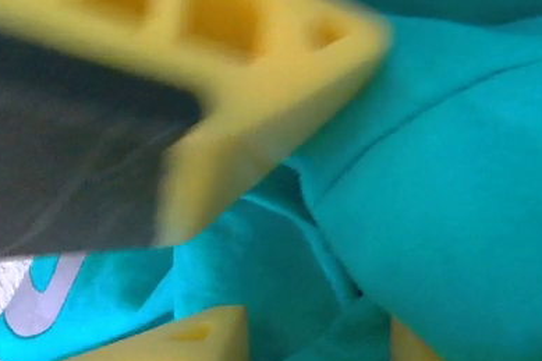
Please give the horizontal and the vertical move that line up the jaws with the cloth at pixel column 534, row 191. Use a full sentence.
The end effector points straight at the cloth after shifting 2.4 centimeters right and 3.9 centimeters up.
